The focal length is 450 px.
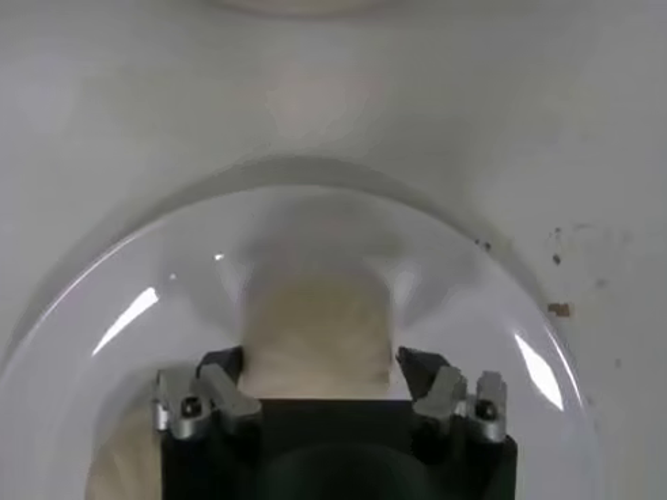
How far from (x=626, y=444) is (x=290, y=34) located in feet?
1.026

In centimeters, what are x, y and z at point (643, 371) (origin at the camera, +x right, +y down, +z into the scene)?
(18.5, 7.3, 27.8)

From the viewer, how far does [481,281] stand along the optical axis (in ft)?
0.775

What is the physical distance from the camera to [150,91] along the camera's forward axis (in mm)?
244

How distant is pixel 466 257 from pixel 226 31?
0.606ft

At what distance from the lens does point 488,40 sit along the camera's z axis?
27.6 centimetres

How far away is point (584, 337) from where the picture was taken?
274mm

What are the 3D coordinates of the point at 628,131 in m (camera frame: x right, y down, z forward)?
(0.181, -0.073, 0.286)

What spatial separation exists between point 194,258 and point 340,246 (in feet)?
0.244

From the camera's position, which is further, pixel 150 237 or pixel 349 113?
pixel 349 113

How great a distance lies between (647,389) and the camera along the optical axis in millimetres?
278

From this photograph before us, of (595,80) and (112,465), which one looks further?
(595,80)

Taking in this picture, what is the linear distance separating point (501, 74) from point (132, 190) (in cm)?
22.9

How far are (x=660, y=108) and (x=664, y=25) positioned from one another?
53 millimetres

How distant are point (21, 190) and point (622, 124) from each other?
14.05 inches

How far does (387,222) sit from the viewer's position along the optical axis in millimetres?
230

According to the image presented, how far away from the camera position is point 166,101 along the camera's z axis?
245 mm

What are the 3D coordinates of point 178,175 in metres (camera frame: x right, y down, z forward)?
(-0.087, -0.041, 0.244)

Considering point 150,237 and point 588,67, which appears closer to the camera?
point 150,237

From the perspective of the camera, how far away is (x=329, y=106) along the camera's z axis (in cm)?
25.9

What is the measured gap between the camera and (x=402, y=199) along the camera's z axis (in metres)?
0.262
